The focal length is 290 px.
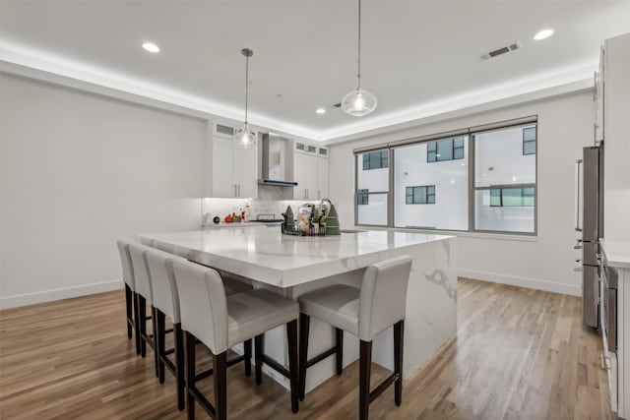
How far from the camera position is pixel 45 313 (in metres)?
3.18

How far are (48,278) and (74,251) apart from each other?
40 cm

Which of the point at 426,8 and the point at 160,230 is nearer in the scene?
the point at 426,8

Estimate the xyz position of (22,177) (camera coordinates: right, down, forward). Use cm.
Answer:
(-339, -38, 339)

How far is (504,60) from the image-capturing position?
3.45 metres

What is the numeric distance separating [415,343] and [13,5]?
4338mm

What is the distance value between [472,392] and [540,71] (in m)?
3.93

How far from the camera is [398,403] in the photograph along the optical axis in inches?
67.7

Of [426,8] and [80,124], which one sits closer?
[426,8]

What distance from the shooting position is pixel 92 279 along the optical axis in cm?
388

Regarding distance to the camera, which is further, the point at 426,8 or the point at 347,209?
the point at 347,209

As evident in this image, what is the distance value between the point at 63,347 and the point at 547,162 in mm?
5759

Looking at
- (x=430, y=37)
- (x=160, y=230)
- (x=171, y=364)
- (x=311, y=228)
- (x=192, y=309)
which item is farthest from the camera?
(x=160, y=230)

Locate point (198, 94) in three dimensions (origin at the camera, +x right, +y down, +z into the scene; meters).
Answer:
(-1.79, -1.77, 4.50)

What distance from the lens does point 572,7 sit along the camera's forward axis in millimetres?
2537

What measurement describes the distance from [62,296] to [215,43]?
3564mm

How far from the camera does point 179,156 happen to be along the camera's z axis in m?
4.68

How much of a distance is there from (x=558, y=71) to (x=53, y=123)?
6.32 metres

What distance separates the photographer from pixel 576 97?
377 centimetres

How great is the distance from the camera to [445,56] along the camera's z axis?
11.0 feet

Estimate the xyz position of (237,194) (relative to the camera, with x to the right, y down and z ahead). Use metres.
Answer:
(-1.36, -0.28, 5.17)

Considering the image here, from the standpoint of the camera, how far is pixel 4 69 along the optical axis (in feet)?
10.4

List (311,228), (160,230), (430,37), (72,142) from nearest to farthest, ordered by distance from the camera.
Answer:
(311,228) < (430,37) < (72,142) < (160,230)
